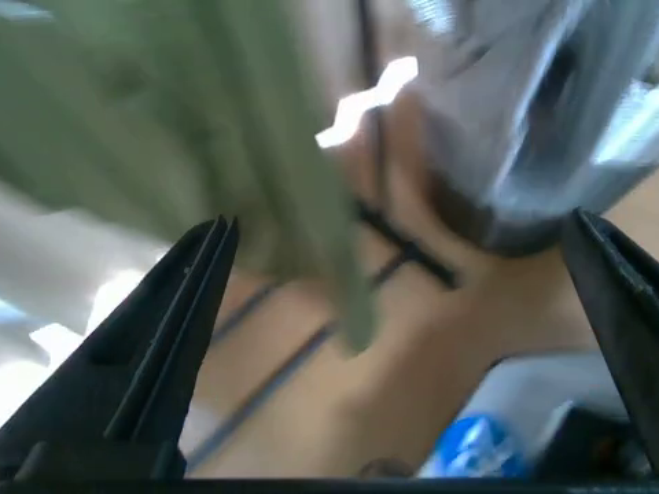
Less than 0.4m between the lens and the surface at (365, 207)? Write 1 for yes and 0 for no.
0
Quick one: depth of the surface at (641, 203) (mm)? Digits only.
915
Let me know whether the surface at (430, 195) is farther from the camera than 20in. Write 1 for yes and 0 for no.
1
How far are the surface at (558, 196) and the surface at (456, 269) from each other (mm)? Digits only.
269
